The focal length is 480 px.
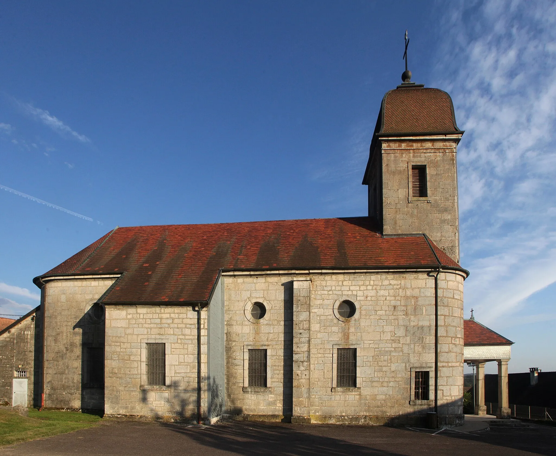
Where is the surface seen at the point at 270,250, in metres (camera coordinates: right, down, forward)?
(-0.33, 1.00, 20.97)

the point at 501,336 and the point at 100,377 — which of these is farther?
the point at 501,336

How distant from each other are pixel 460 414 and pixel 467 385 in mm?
34349

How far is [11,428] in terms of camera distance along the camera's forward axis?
14.8 metres

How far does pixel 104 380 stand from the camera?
1955 centimetres

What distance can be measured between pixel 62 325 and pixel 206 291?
7292 millimetres

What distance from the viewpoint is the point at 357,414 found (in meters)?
18.3

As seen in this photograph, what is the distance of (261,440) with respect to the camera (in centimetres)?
1477

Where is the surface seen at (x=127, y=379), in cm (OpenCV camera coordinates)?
(-575, 578, 1839)

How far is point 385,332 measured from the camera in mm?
18797

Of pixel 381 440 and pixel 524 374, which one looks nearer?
pixel 381 440

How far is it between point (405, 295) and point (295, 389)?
5.64 m

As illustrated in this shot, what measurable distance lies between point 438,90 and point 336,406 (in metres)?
15.2

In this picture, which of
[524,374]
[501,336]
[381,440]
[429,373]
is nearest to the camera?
[381,440]

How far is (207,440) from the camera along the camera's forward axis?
1454cm

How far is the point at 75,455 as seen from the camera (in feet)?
39.7

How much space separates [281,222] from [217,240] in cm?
324

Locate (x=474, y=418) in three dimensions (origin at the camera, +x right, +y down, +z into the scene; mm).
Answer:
(9213, 8933, 22578)

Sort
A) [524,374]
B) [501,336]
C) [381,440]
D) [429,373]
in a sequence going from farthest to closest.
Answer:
[524,374] → [501,336] → [429,373] → [381,440]

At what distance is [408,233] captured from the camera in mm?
21266

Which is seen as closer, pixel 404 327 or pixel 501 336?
pixel 404 327

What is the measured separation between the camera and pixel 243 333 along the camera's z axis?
64.6 feet

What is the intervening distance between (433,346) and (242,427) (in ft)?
25.6
